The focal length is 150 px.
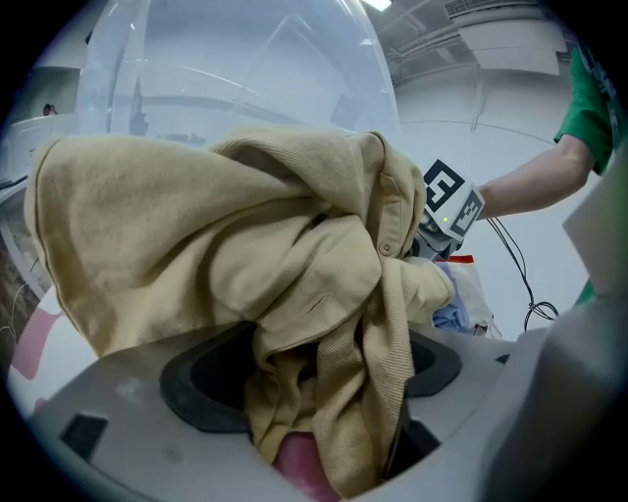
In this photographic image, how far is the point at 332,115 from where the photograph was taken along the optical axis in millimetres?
1986

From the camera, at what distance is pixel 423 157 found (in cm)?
142.7

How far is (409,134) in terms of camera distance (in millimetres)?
1604

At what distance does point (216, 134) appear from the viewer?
1.83 meters

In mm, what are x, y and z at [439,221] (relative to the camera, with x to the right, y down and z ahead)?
(147, -35, 147)

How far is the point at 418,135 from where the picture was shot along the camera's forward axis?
1471mm

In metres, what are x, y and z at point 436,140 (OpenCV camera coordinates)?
(1.429, -1.321, 1.243)

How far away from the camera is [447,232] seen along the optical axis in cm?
14.4

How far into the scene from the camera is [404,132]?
1.69m

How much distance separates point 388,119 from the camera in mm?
2001

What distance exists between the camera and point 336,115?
2.00 meters
